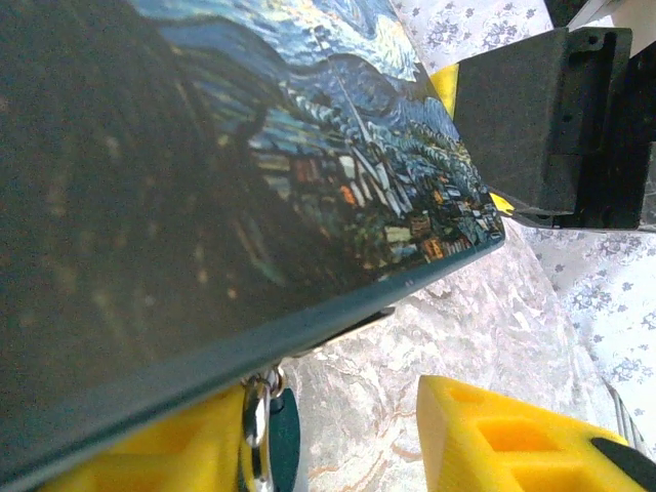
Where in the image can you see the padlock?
(279, 443)

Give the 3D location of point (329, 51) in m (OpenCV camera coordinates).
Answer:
(0.001, -0.038, 0.079)

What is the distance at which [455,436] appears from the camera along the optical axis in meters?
0.064

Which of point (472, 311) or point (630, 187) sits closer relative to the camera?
point (630, 187)

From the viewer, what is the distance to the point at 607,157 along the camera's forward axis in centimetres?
11.7

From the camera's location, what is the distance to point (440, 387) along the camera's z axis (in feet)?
0.265

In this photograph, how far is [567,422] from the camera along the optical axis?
6.7 centimetres

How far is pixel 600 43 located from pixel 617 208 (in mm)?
45

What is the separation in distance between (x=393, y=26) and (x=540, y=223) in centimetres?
8.9

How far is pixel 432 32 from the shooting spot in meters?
0.625

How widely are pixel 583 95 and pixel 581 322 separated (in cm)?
56.4

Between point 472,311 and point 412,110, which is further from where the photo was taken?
point 472,311

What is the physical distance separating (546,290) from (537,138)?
0.479 metres

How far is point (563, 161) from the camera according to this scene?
124 millimetres

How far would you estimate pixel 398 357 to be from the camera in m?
0.188

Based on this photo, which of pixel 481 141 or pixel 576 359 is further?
pixel 576 359

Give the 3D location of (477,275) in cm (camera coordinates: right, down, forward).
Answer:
(12.4, 2.4, 32.9)

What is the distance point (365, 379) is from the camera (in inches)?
6.41
